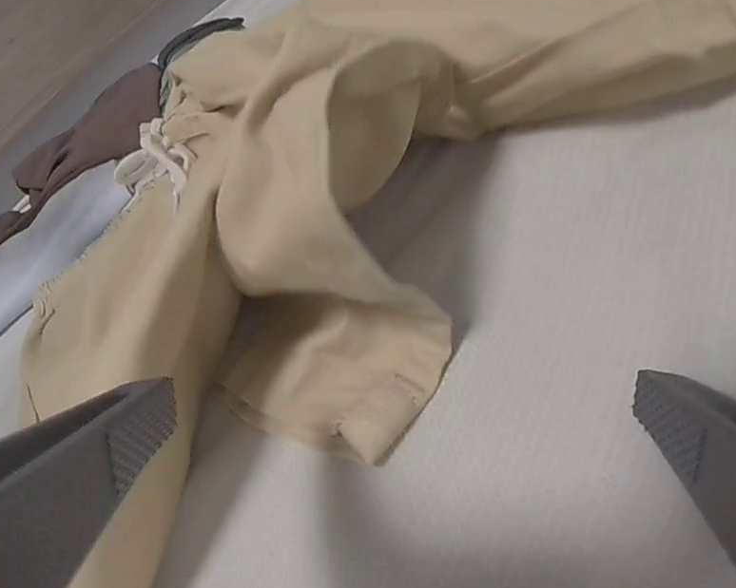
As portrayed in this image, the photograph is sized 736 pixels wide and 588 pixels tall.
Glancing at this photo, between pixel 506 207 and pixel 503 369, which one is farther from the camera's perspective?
pixel 506 207

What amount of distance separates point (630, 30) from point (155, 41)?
1.06m

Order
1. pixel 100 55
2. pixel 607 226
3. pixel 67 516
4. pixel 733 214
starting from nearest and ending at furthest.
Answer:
pixel 67 516
pixel 733 214
pixel 607 226
pixel 100 55

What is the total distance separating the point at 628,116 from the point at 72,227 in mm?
432

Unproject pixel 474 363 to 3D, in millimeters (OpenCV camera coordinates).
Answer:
(25, 17, 118)

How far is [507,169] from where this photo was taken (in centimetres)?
14.9

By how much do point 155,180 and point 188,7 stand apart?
0.83 meters

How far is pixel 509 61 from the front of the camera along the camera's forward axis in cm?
12.8

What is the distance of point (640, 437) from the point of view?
0.09 m

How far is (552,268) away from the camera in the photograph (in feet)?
0.39

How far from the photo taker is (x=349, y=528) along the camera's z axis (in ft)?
0.38

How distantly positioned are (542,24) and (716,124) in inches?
2.22

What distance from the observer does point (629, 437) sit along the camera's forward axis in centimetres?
8.9

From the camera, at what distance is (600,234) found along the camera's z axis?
11.5 centimetres

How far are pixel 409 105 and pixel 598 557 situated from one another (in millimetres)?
118

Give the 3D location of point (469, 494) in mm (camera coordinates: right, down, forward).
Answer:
(20, 42, 103)

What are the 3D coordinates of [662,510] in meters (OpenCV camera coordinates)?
(0.050, 0.041, 0.079)

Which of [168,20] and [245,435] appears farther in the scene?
[168,20]

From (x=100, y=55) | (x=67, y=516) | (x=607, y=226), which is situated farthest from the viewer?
(x=100, y=55)

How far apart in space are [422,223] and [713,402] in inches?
4.14

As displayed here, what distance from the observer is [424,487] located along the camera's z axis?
0.11 meters

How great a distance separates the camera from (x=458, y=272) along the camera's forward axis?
139 mm

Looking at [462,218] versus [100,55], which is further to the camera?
[100,55]
